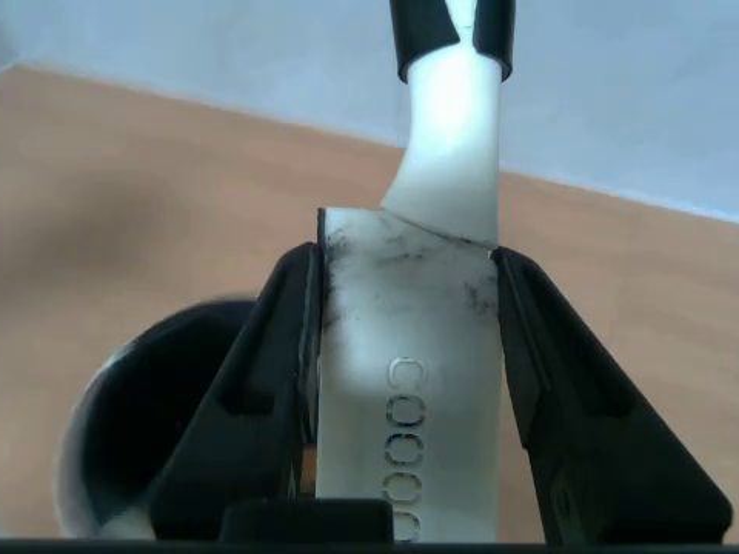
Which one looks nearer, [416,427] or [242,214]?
[416,427]

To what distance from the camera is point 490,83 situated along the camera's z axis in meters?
0.129

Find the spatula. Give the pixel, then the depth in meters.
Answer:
(410, 370), 0.113 meters

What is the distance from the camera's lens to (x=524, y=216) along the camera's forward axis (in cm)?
60.5

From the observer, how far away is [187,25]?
0.754 meters

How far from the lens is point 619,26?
50.1 centimetres

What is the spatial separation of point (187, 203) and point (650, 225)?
579mm

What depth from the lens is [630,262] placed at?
55.2 centimetres

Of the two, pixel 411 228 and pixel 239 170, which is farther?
pixel 239 170

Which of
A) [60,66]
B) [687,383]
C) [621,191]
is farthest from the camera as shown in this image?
[60,66]

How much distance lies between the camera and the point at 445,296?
0.380ft

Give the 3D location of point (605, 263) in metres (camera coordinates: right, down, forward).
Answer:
(0.260, -0.015, 0.551)

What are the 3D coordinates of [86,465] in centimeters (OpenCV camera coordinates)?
(-12.7, 8.5, 22.5)

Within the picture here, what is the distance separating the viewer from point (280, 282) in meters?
0.106

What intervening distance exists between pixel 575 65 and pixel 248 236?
42.2 cm

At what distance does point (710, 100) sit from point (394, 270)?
561 mm

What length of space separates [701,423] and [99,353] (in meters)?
0.571

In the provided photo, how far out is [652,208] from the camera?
1.973ft

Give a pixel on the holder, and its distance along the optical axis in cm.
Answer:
[143,416], 25.1 cm
